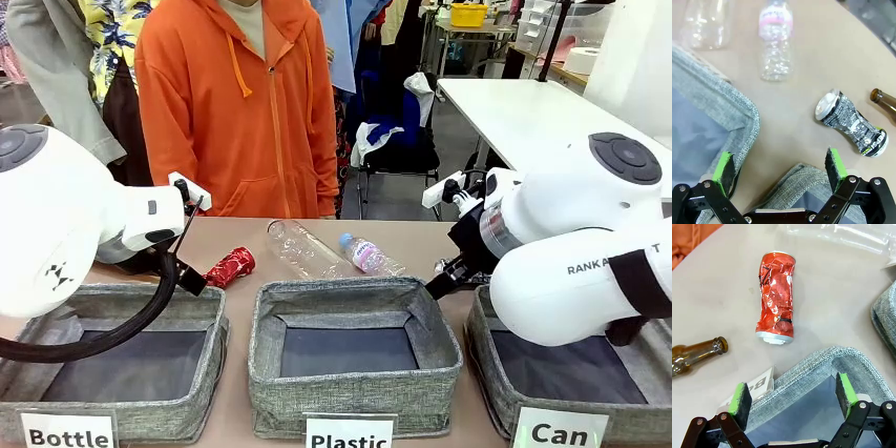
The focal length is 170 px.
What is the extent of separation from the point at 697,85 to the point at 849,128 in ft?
0.78

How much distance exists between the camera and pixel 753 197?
246 millimetres

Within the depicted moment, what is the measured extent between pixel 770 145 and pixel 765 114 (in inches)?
1.99

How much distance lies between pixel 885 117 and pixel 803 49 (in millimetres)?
221

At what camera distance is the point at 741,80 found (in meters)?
0.27

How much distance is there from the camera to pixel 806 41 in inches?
11.75

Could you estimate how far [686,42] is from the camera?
0.827 feet

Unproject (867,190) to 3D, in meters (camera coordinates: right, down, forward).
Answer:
(0.053, 0.048, 0.090)

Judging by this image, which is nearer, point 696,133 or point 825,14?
point 696,133

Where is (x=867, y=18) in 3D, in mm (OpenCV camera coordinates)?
(898, -994, 1475)

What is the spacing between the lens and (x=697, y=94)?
233 millimetres

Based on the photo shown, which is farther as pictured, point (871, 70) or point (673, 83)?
point (871, 70)

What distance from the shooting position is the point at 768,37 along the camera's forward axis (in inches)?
10.98

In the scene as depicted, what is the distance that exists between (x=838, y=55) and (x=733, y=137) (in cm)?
24.2

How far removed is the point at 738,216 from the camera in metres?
0.07

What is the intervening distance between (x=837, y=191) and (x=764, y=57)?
0.24 m

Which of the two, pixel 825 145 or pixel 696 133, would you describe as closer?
pixel 696 133

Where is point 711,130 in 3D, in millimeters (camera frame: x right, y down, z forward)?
(-110, 28, 242)

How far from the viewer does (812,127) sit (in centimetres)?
28.0

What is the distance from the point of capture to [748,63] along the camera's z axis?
27.1cm

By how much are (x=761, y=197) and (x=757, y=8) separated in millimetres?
341

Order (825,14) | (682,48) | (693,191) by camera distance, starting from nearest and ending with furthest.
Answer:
(693,191) < (682,48) < (825,14)

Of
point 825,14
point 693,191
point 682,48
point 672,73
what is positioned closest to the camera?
point 693,191
